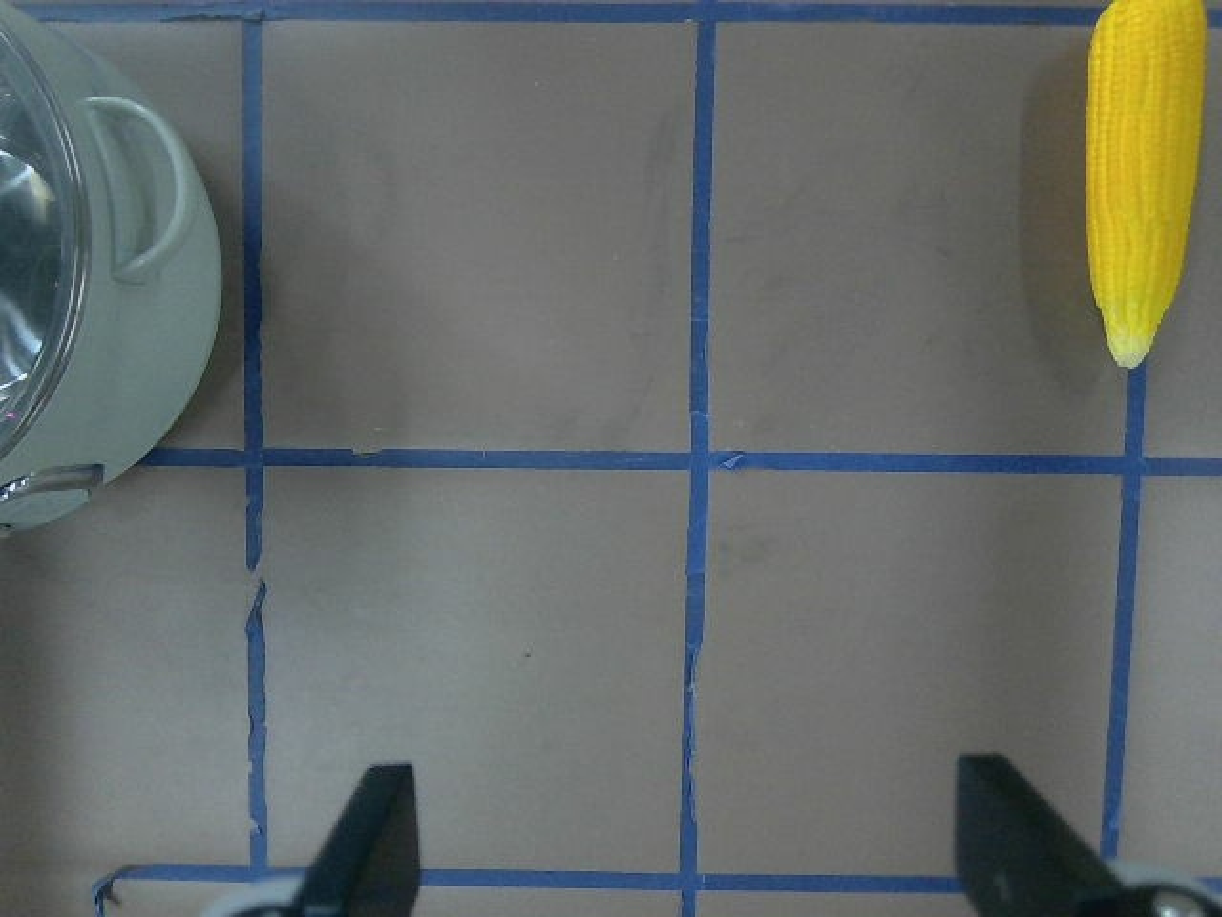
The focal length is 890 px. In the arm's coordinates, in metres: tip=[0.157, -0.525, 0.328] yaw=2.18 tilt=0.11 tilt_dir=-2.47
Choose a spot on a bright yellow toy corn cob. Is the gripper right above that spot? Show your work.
Bright yellow toy corn cob: pixel (1148, 42)
Going straight down, the gripper lands at: (644, 561)
Error right in the picture ≈ 0.248 m
Error up in the picture ≈ 0.251 m
Picture right, in the arm's axes = (cos(yaw), sin(yaw)) = (cos(2.18), sin(2.18)) = (-0.572, 0.820)
Picture up, in the arm's axes = (-sin(yaw), cos(yaw)) = (-0.820, -0.572)
Move = error right · picture right + error up · picture up = 0.248 · (-0.572, 0.820) + 0.251 · (-0.820, -0.572) = (-0.348, 0.060) m
Goal = tip + move = (0.157, -0.525) + (-0.348, 0.060) = (-0.191, -0.465) m
Length of the move = √((-0.348)² + 0.060²) = 0.353 m
Lined up (within 0.02 m)? 0.353 ≥ 0.02, so no
